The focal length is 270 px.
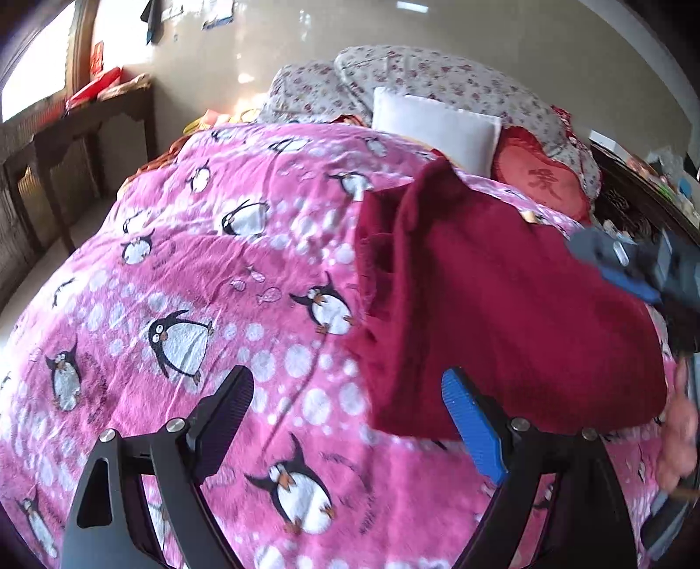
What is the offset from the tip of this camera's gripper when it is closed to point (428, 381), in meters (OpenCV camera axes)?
(0.045, 0.014, 0.010)

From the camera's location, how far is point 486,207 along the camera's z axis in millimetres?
261

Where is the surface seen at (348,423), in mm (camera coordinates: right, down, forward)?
(0, 81, 156)

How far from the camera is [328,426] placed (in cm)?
15.4

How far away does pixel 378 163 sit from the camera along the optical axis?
326 millimetres

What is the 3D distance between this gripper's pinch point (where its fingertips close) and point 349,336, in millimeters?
69

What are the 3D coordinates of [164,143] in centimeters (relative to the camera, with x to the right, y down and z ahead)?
(-112.7, -92.6, 117.8)

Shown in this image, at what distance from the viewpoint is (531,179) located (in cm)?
63.8

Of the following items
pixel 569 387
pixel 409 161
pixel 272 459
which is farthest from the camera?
pixel 409 161

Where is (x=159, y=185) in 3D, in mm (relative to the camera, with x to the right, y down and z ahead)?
(-262, -152, 286)

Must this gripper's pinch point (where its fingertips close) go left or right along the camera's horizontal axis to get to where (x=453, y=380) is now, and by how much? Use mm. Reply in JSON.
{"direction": "right", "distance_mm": 44}

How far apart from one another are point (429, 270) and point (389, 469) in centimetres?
14.1

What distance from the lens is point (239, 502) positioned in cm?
11.0

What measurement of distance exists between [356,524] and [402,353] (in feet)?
0.35

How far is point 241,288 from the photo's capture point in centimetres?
20.4

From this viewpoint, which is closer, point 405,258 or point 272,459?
point 272,459

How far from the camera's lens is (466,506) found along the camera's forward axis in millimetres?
118

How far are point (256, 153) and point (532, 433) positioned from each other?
356 mm

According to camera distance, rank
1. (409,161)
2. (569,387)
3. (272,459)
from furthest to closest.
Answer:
1. (409,161)
2. (569,387)
3. (272,459)

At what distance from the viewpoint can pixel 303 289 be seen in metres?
0.22

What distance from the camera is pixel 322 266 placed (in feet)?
0.78

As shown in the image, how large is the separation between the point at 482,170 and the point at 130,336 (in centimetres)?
86.1

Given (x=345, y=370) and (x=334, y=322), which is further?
(x=334, y=322)

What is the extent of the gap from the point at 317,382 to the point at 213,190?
240 mm

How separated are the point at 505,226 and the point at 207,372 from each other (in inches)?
11.53

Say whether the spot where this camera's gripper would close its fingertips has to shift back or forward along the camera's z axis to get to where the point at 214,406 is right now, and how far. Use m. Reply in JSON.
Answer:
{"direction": "back", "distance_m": 0.054}

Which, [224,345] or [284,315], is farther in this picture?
[284,315]
